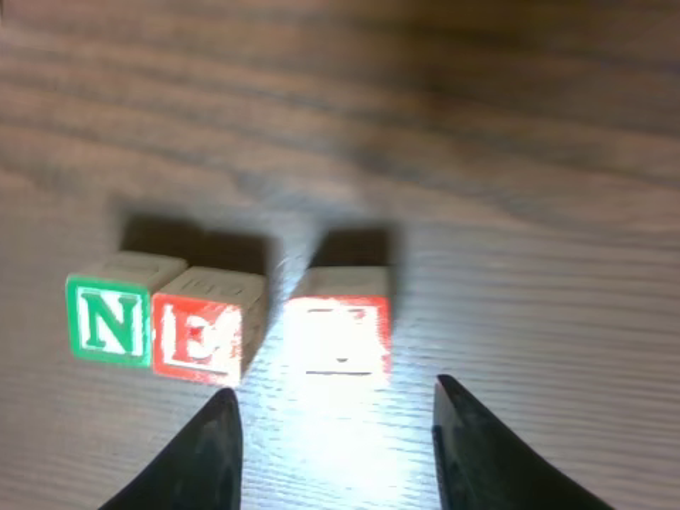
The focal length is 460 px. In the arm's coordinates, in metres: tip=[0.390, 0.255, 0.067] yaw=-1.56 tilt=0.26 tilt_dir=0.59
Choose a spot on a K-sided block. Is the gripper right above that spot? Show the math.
K-sided block: pixel (336, 309)
Where the gripper would land: (346, 335)
Offset right in the image ≈ -0.003 m
Offset up in the image ≈ 0.008 m
Image right, in the arm's axes = (cos(yaw), sin(yaw)) = (cos(-1.56), sin(-1.56)) = (0.011, -1.000)
Image up, in the arm's axes = (-sin(yaw), cos(yaw)) = (1.000, 0.011)
Move = offset right × image right + offset up × image up = -0.003 × (0.011, -1.000) + 0.008 × (1.000, 0.011) = (0.008, 0.003) m
Goal = tip + move = (0.390, 0.255) + (0.008, 0.003) = (0.398, 0.258) m
Length of the move = √(0.008² + 0.003²) = 0.009 m
Lined up (within 0.02 m)? 0.009 < 0.02, so yes
